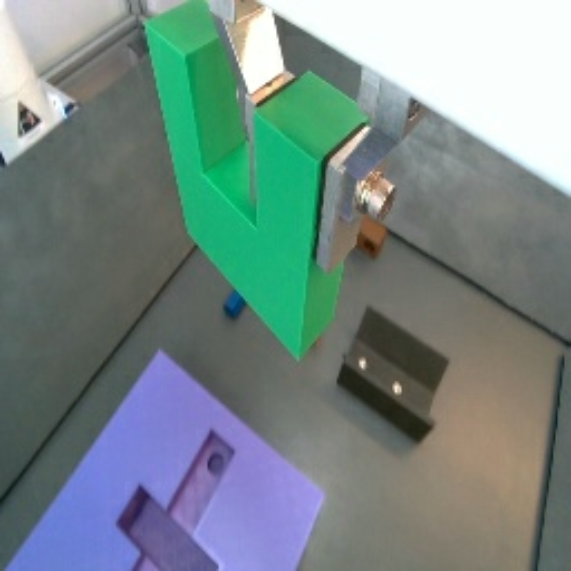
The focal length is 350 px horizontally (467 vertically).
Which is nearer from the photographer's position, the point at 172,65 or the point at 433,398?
the point at 172,65

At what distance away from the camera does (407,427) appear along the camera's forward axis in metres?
0.44

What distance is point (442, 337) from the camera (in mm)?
513

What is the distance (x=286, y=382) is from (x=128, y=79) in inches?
15.30

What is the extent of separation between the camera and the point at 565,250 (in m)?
0.48

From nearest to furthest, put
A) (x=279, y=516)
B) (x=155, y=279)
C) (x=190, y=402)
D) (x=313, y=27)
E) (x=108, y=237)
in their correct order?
(x=313, y=27)
(x=279, y=516)
(x=190, y=402)
(x=108, y=237)
(x=155, y=279)

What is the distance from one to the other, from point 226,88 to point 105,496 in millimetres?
331

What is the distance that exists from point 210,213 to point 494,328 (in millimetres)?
494

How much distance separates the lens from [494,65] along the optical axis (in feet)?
0.20

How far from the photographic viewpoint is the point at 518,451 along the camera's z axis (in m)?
0.44

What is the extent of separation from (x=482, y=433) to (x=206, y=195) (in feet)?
1.45

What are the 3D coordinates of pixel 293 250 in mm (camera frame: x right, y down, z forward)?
(6, -12, 151)

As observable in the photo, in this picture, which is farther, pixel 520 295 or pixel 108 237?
pixel 520 295

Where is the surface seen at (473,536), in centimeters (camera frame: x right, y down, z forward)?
(22.5, 21.5, 39.9)

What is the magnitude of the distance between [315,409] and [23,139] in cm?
51.5

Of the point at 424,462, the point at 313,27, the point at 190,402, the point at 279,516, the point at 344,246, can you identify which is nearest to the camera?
the point at 313,27

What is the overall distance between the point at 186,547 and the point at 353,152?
372 mm

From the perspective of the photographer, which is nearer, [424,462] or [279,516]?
[279,516]

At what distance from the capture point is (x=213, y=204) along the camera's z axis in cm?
19.0

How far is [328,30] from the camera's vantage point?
3.15 inches

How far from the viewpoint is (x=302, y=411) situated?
0.46 metres

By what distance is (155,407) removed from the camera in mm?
395

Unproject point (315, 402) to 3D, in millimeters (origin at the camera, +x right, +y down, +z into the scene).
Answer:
(49, 114, 462)
